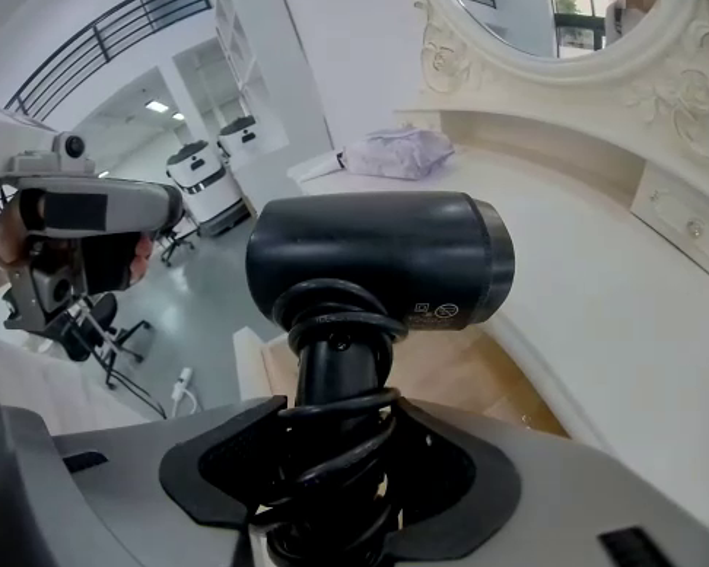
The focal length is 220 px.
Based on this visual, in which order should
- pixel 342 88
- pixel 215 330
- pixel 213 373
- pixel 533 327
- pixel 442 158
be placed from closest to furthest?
pixel 533 327 → pixel 442 158 → pixel 342 88 → pixel 213 373 → pixel 215 330

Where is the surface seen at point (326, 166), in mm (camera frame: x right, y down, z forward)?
(-56, -246, 431)

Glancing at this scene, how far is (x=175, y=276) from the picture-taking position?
178.8 centimetres

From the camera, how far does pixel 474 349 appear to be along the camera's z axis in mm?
263

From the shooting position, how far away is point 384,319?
9.3 cm

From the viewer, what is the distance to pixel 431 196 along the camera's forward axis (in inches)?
4.02

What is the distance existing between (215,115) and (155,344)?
3.07m

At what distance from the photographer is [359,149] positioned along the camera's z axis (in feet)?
1.14

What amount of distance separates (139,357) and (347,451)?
6.204ft

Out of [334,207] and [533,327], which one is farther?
[533,327]

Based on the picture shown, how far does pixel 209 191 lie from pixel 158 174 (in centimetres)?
147.0

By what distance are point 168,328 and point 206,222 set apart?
1276 mm

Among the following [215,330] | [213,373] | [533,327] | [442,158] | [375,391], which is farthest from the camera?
[215,330]

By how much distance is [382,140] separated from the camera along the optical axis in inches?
12.21

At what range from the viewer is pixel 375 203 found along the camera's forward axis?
0.322 feet

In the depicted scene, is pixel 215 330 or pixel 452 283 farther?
pixel 215 330

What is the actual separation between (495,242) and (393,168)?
0.28m

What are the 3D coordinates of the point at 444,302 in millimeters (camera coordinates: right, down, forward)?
(42, 9, 100)

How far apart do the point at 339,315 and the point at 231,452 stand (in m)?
0.07

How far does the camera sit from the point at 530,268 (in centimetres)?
16.3

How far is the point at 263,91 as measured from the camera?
1.03 meters

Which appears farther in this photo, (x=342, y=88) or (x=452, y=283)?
(x=342, y=88)

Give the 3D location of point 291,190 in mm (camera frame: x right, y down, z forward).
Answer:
(-404, -612, 1337)
